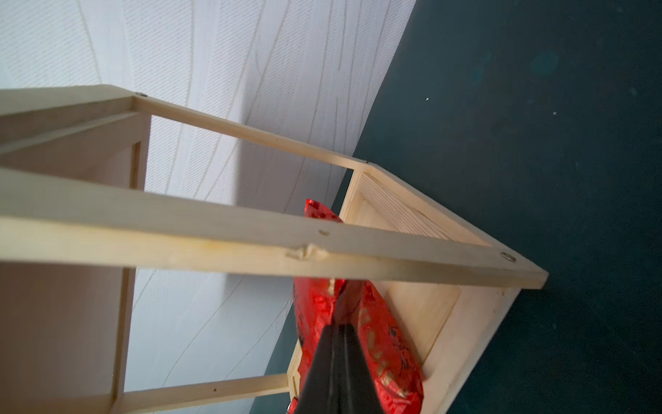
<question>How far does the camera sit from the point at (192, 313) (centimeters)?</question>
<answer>43.0 centimeters or so.</answer>
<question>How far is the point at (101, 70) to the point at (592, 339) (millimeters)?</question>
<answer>Straight line: 395 millimeters.</answer>
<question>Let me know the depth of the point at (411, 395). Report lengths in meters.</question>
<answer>Estimated at 0.130 meters.</answer>
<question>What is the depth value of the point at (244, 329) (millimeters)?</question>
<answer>That's 483 millimeters.</answer>
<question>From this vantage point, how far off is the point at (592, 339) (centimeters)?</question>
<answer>I'd say 10.3 centimeters.</answer>
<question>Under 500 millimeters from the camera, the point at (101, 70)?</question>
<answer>yes</answer>
